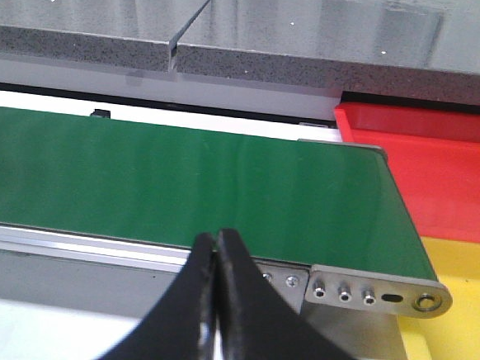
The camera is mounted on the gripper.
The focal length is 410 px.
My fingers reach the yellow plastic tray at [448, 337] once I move sixteen centimetres right, fifteen centimetres down and twelve centimetres forward.
